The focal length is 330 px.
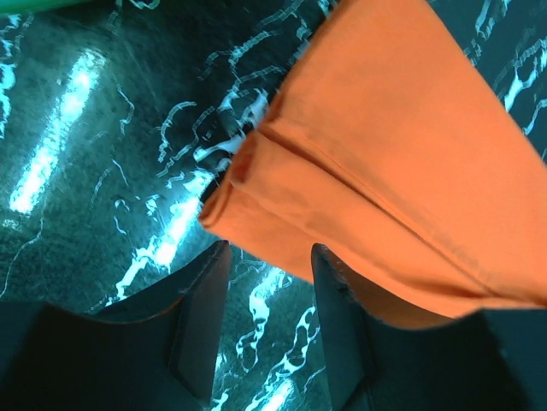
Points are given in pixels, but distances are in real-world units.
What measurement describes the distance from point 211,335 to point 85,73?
5.83 inches

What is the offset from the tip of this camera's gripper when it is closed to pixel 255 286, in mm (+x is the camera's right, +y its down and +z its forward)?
(-13, 40, 106)

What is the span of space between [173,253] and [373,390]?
18.1cm

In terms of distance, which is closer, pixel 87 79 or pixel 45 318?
pixel 45 318

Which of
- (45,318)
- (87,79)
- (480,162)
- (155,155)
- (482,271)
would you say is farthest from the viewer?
(482,271)

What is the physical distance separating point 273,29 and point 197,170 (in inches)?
3.68

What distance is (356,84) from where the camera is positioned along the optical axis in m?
0.21

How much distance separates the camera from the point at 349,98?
0.21m

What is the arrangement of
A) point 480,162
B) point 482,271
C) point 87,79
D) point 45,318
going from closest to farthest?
point 45,318, point 87,79, point 480,162, point 482,271

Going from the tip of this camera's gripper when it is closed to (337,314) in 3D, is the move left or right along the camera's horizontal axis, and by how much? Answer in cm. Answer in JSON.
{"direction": "right", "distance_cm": 2.0}

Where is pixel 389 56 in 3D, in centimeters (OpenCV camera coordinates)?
(7.2, -9.5, 20.7)

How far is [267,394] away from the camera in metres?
0.31

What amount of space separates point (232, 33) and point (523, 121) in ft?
0.81

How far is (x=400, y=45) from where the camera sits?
205 mm

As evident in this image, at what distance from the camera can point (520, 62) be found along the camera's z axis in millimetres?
248

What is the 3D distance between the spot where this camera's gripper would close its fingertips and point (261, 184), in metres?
0.06

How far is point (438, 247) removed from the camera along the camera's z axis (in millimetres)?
290

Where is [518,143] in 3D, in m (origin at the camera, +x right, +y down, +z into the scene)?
(0.198, -0.053, 0.268)

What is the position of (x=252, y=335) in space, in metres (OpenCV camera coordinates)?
(-0.018, 0.104, 0.273)

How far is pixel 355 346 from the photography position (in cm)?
7.4

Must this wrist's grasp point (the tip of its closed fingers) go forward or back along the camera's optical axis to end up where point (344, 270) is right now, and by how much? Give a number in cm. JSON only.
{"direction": "back", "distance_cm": 4.0}

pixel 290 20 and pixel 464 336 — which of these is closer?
pixel 464 336

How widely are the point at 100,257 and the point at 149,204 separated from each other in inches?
1.86

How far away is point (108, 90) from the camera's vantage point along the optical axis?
17.6 centimetres

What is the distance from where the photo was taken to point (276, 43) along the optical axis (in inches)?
7.55

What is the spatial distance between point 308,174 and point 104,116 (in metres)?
0.12
